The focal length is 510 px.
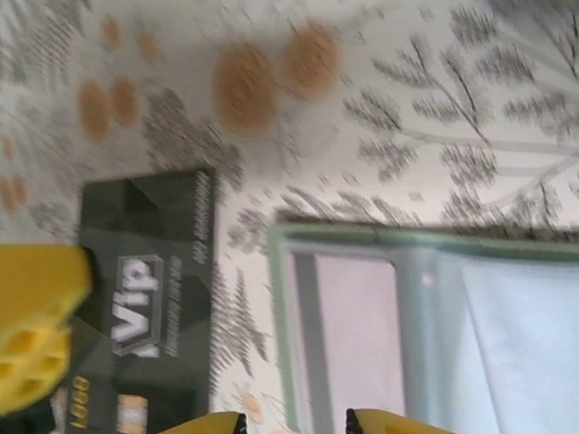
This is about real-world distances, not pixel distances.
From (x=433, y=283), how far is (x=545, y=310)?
37mm

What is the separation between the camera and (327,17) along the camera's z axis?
7.60 inches

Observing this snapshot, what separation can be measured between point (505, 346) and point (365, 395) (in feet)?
0.207

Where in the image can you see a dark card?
(150, 305)

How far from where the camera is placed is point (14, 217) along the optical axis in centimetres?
48.5

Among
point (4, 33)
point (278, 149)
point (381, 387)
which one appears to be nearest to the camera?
point (381, 387)

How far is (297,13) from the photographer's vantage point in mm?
202

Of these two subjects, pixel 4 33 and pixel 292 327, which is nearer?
pixel 292 327

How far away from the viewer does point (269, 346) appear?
0.257 meters

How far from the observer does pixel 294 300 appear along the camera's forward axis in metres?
0.221

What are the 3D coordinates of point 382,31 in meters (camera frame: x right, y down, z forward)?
(0.032, -0.064, 0.178)

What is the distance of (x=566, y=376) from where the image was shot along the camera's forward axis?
0.501ft

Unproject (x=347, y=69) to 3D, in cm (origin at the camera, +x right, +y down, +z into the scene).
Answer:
(2.2, -5.5, 19.2)

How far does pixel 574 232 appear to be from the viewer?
148mm

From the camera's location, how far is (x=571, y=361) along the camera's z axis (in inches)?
5.99

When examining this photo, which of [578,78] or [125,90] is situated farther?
[125,90]

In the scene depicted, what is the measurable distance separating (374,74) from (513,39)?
0.160 ft

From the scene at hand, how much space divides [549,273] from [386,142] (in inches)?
2.76
